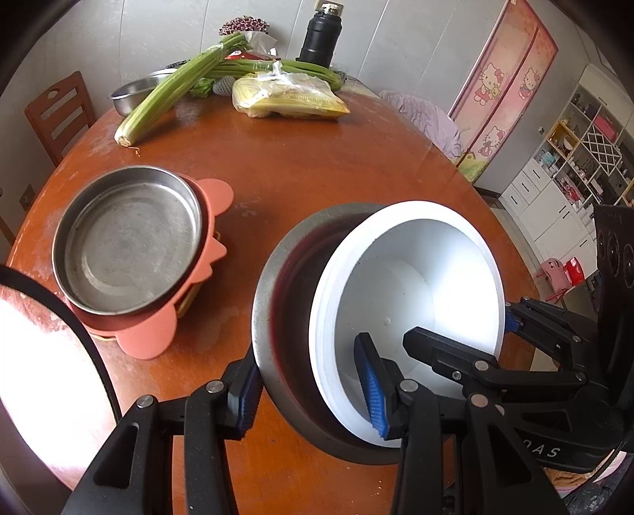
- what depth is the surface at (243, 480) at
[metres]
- That's 0.114 m.
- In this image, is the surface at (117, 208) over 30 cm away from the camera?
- no
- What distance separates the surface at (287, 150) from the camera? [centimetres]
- 31.1 cm or so.
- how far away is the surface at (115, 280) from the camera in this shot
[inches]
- That's 5.6 in.
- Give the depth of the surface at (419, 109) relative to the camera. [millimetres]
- 1017 mm or so.
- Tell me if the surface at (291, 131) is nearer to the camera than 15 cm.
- no
